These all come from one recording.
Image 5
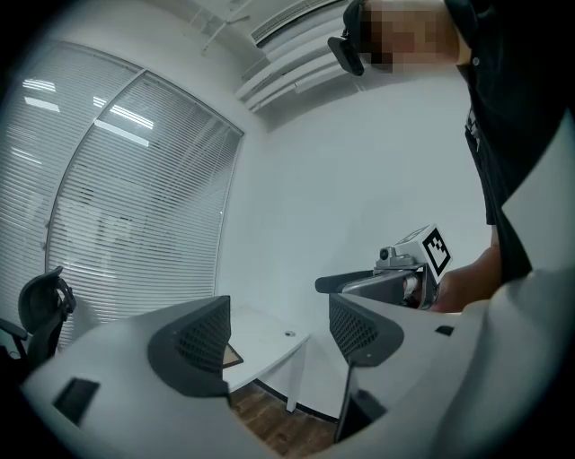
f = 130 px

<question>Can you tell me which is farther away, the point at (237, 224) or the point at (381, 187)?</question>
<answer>The point at (237, 224) lies farther out.</answer>
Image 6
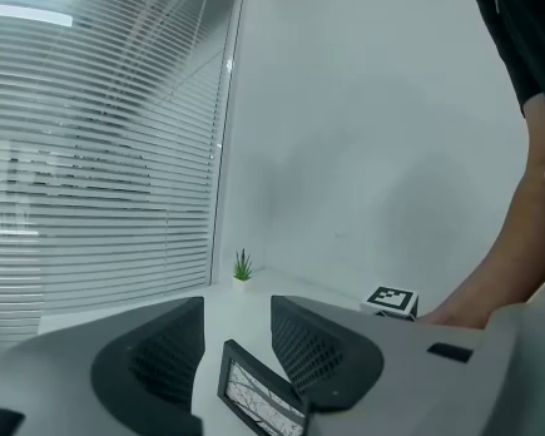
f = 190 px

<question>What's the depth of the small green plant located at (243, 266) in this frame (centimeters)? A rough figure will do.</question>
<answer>Its depth is about 61 cm.</answer>
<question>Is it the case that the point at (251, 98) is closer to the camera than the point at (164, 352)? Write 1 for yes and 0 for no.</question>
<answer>0</answer>
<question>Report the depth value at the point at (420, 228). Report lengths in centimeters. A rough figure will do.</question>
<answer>53 cm from the camera.</answer>
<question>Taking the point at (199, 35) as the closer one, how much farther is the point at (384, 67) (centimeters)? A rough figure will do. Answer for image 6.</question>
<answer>Around 8 cm, I think.</answer>
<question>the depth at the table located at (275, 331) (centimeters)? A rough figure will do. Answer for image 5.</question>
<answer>I'd say 74 cm.</answer>
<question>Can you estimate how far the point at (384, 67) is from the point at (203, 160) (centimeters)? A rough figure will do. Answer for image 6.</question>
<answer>About 74 cm.</answer>
